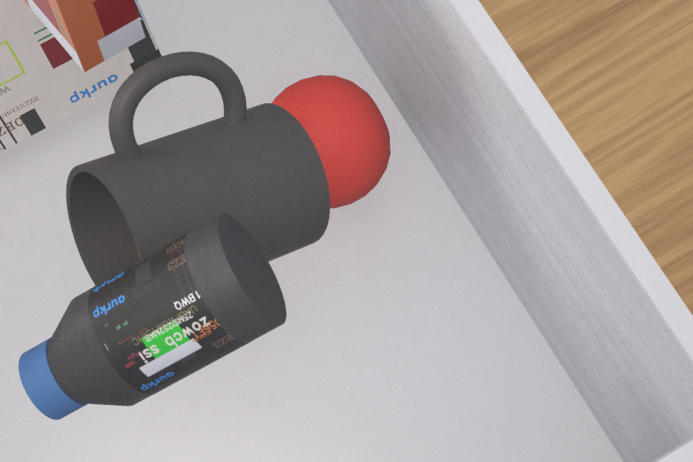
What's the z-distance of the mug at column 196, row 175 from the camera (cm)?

52.2

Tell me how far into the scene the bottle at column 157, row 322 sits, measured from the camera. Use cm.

46.7

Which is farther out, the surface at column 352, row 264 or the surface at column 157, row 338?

surface at column 352, row 264

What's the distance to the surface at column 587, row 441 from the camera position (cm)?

60.1

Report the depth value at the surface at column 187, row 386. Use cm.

61.0

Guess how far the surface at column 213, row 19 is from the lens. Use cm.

66.7

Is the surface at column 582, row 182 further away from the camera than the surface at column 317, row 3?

No.

